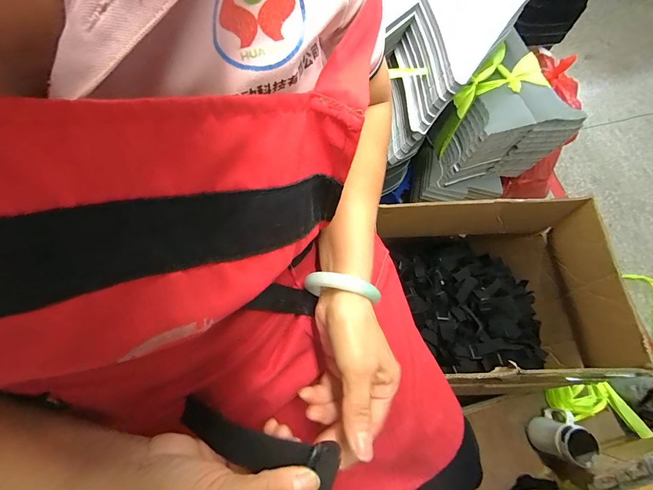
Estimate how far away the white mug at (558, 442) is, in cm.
73.7
